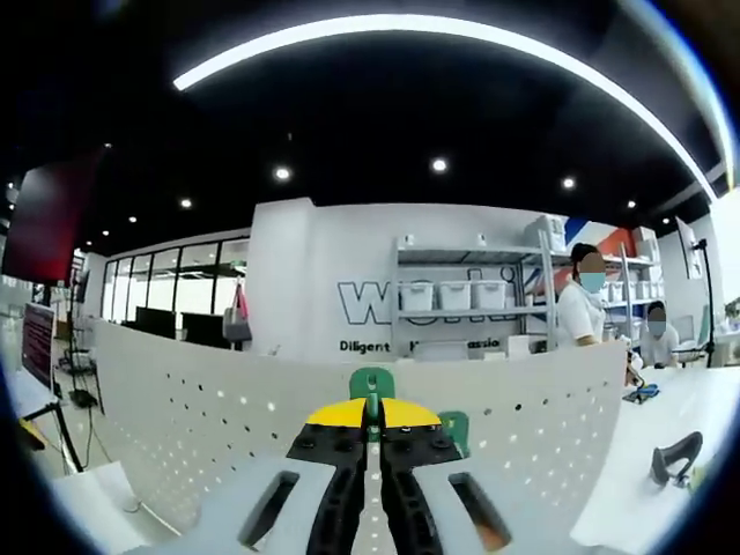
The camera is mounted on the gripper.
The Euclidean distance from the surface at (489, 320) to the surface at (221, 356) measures 8.9 ft.
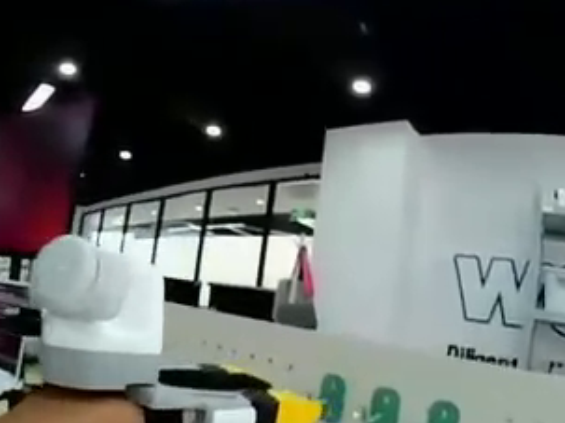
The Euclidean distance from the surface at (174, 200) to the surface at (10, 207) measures 15.8 ft.
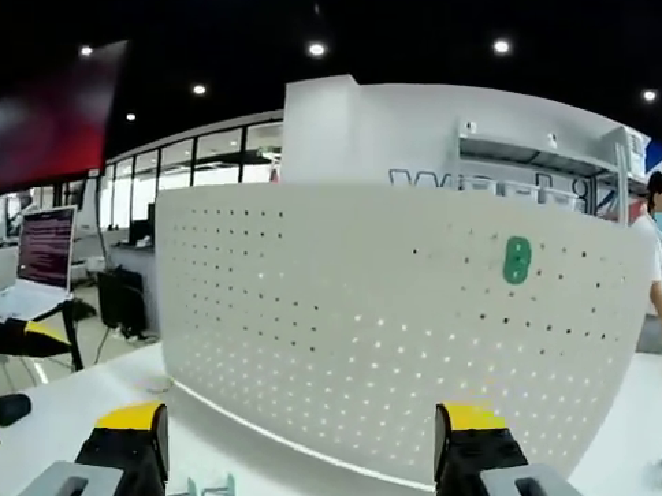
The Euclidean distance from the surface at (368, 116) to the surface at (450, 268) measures 9.2 ft.
